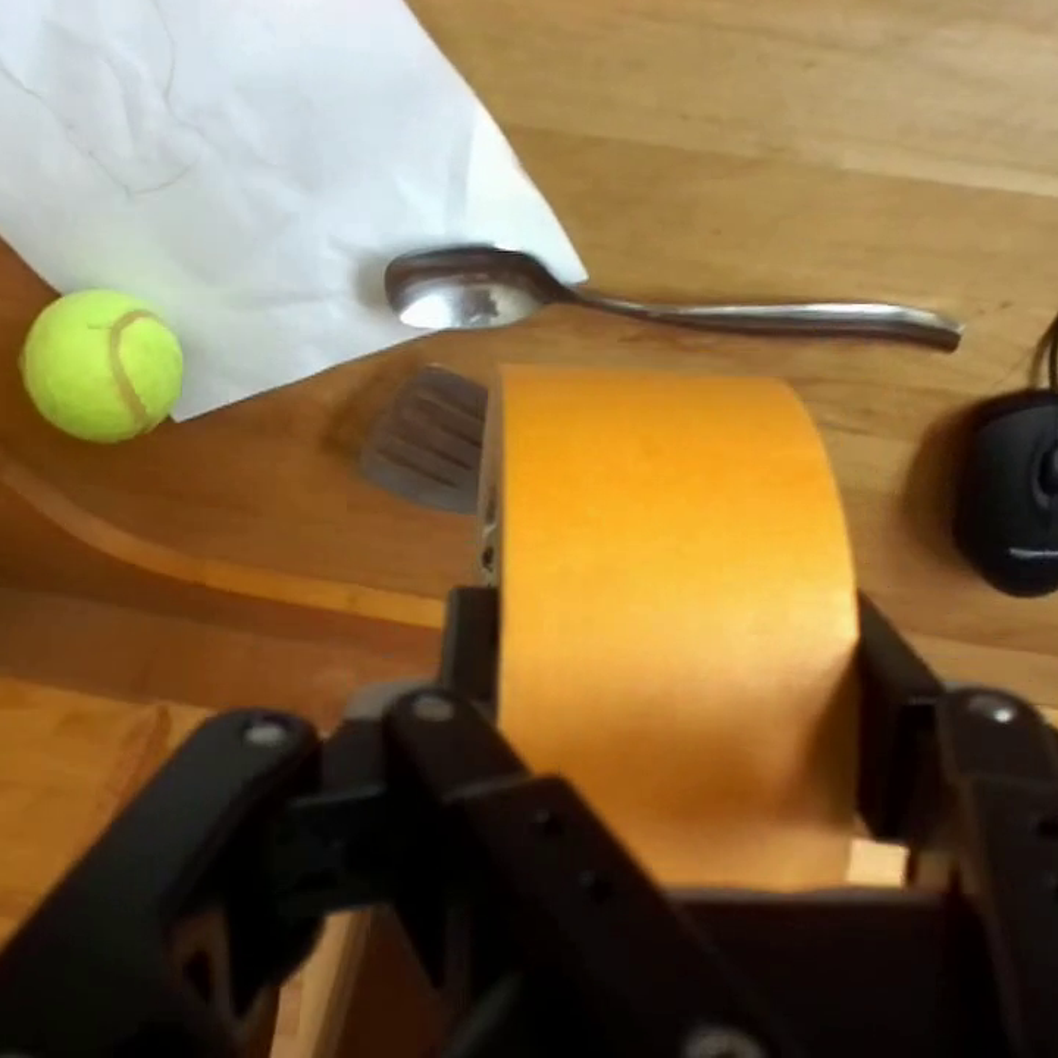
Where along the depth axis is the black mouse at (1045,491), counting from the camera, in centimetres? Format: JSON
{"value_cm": 39.5}
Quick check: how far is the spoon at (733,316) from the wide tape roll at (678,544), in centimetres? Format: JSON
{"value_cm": 26.4}
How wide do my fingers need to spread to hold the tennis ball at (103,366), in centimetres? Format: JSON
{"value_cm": 6.2}
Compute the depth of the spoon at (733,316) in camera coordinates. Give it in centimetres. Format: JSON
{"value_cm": 39.0}
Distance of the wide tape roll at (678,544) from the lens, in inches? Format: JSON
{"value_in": 5.9}
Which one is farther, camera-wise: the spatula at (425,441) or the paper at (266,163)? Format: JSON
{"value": "spatula"}
